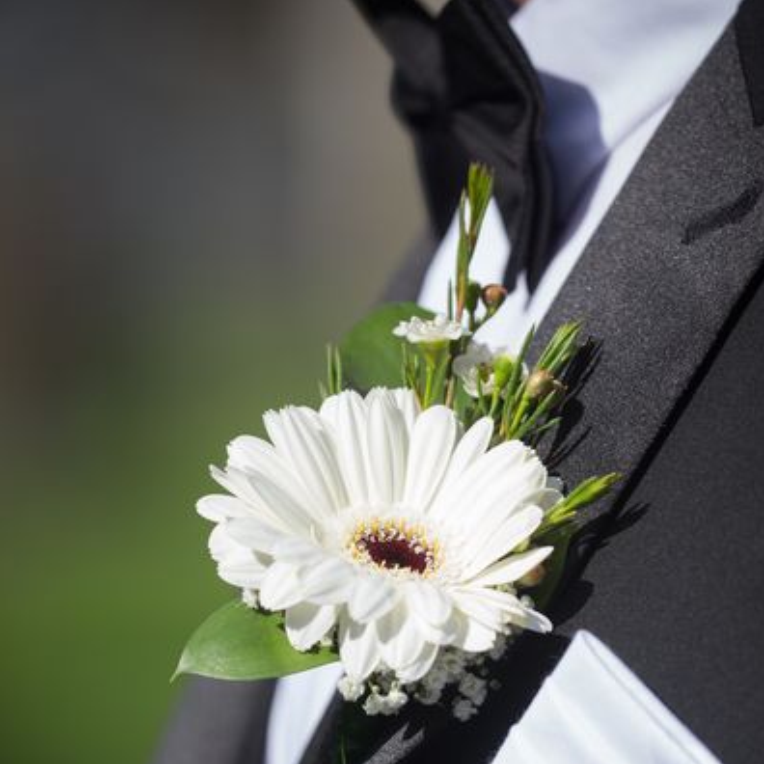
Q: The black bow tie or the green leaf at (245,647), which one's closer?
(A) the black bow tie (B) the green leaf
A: B
